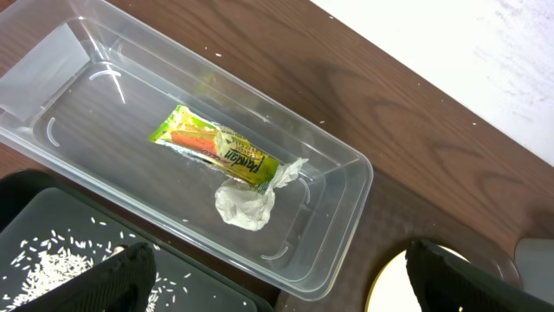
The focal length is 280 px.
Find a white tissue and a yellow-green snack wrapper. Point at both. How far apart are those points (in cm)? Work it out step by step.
White tissue: at (245, 206), depth ≈ 28.5 cm
Yellow-green snack wrapper: at (201, 139), depth ≈ 30.1 cm
Offset across the image ≈ 8.5 cm
Depth offset = 30.1 - 28.5 = 1.6 cm
Total distance = √(offset across the image² + depth offset²) = √(8.5² + 1.6²) = 8.6 cm
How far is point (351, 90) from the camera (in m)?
0.404
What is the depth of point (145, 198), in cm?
29.1
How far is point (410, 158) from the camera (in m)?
0.398
